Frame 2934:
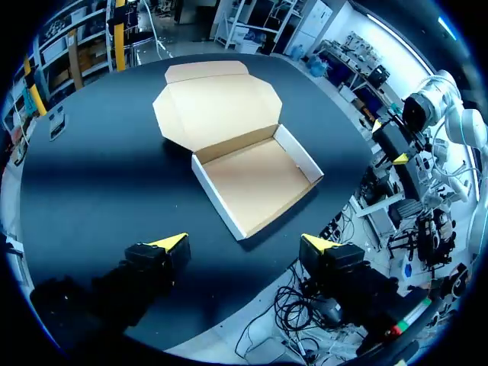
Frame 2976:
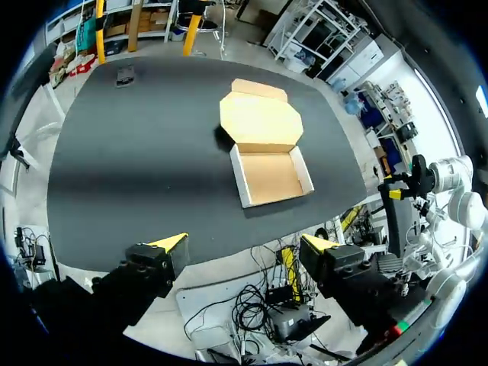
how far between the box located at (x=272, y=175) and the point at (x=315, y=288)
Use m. ~1.428 metres.
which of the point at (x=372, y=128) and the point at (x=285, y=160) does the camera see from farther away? The point at (x=372, y=128).
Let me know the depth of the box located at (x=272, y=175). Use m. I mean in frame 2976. ~0.416 metres.
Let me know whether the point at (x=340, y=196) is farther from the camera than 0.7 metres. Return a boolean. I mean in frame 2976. False
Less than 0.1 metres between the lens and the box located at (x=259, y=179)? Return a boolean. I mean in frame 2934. False
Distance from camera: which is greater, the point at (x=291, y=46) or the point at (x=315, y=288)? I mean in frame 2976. The point at (x=291, y=46).
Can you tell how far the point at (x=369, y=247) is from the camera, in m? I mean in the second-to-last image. ~1.281 metres.
